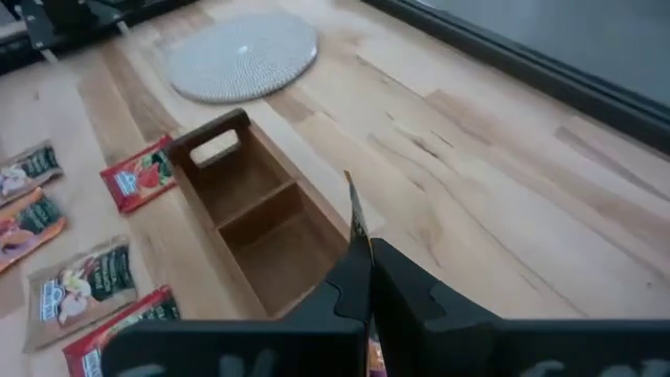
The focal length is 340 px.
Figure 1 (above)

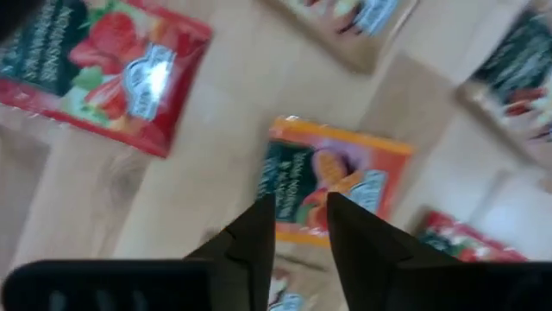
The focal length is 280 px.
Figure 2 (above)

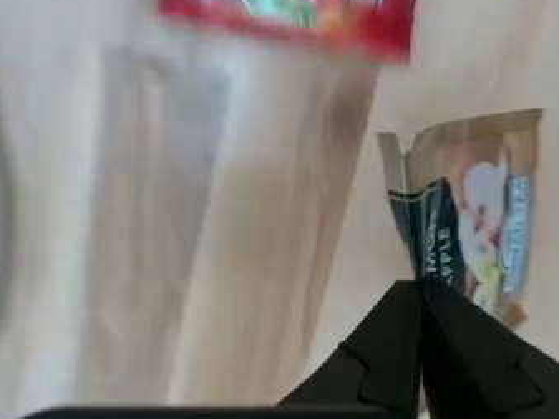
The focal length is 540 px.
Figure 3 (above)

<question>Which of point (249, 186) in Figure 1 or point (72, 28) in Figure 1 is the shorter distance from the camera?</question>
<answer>point (249, 186) in Figure 1</answer>
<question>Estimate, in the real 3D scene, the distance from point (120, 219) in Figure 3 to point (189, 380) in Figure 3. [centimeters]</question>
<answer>5.8 cm</answer>
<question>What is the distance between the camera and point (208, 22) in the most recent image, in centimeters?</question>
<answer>16.7 cm</answer>
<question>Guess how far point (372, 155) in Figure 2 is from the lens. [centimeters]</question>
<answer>14.9 cm</answer>
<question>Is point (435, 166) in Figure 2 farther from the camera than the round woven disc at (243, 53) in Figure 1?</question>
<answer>no</answer>
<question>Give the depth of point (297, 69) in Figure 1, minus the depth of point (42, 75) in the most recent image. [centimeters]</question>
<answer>22.1 cm</answer>
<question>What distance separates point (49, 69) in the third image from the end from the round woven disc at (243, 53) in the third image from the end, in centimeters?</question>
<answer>28.8 cm</answer>
